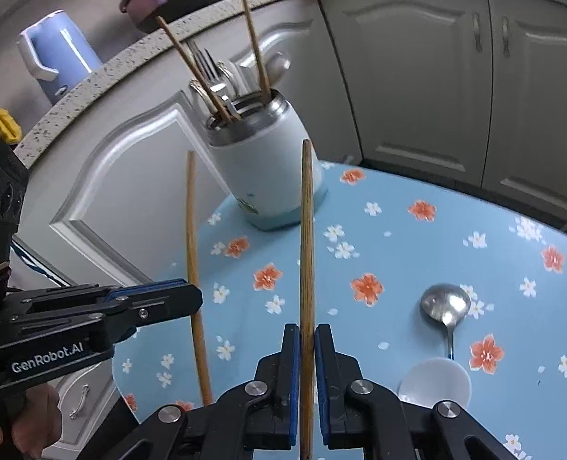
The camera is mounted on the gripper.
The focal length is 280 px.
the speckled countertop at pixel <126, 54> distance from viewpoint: 30.5 cm
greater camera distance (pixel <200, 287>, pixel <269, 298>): pixel <200, 287>
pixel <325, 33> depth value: 63.2 cm
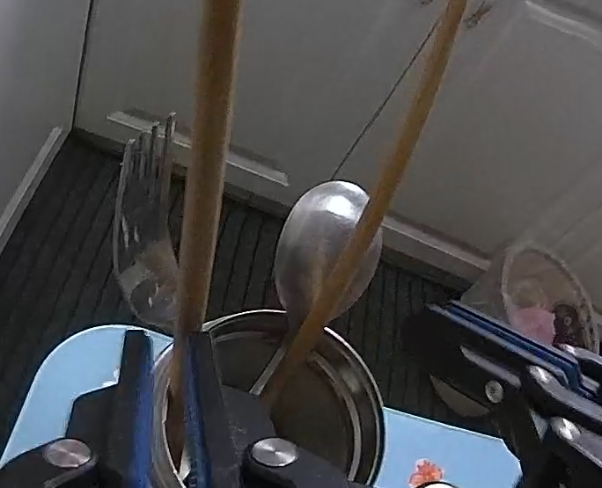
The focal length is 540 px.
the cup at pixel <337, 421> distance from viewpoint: 18.3 cm
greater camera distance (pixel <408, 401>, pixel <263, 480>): pixel <408, 401>
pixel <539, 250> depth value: 89.7 cm
